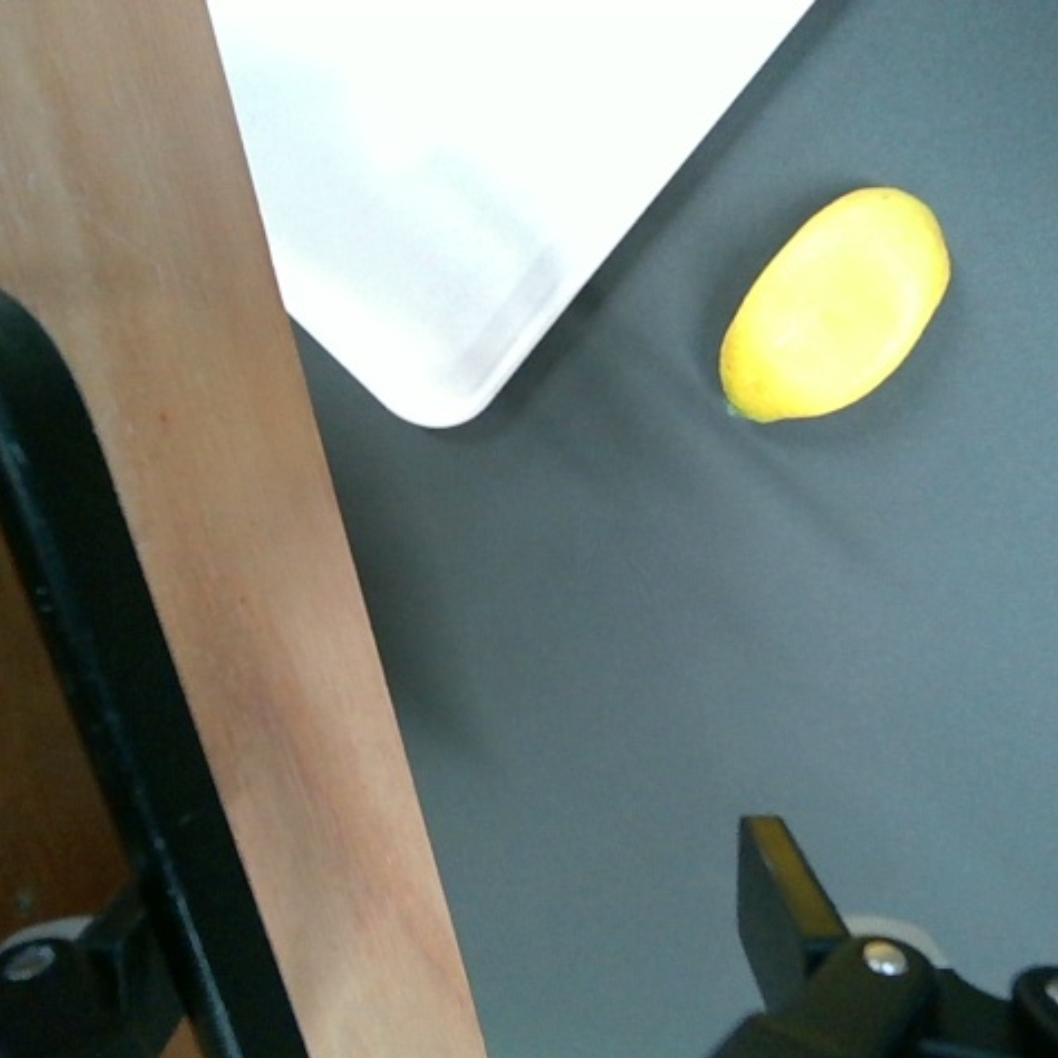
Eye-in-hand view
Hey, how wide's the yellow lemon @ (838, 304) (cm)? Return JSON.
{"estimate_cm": 5.4}
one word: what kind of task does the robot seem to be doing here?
Manipulation
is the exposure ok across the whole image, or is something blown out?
White surface is blown out
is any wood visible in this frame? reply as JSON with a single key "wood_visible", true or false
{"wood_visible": true}
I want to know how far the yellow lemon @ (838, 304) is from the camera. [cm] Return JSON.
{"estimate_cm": 27.2}
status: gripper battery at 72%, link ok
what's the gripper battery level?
72%
